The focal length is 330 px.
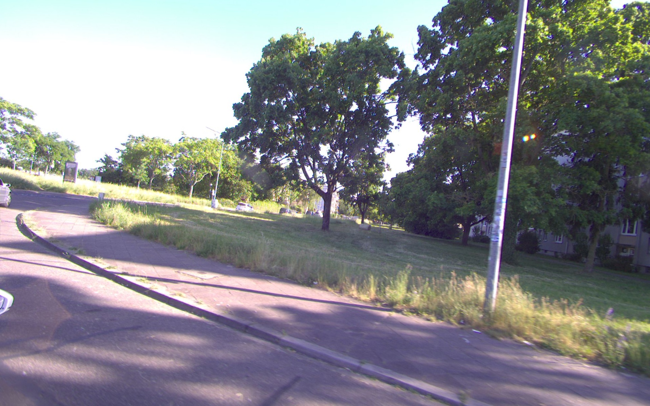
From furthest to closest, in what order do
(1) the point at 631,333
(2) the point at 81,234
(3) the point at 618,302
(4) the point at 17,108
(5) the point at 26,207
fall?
(4) the point at 17,108, (5) the point at 26,207, (3) the point at 618,302, (2) the point at 81,234, (1) the point at 631,333

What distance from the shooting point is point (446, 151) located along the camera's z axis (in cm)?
1630

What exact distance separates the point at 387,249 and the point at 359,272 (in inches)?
418

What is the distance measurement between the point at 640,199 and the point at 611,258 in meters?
17.0

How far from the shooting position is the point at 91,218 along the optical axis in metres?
13.4

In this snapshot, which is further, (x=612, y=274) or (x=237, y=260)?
(x=612, y=274)

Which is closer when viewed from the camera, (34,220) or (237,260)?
(237,260)

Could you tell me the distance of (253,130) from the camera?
72.6 ft

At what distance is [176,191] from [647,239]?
69.3m

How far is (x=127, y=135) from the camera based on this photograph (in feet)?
213

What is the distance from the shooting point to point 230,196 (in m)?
67.5

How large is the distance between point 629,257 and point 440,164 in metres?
19.9

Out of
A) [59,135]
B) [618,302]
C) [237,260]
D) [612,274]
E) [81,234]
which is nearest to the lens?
[237,260]

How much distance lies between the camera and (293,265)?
24.4ft

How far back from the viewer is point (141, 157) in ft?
182

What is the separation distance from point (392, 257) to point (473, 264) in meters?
4.78

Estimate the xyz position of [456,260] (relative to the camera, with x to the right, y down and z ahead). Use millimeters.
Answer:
(6668, 2386, 17139)

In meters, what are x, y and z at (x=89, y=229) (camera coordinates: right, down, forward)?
(-7.47, 0.53, 10.52)

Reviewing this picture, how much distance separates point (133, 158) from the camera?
56.9 m

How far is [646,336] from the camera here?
493cm

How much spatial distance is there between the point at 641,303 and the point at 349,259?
9.27m

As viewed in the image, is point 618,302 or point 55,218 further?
point 55,218

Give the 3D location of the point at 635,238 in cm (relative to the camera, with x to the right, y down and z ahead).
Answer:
(2827, 229, 3050)
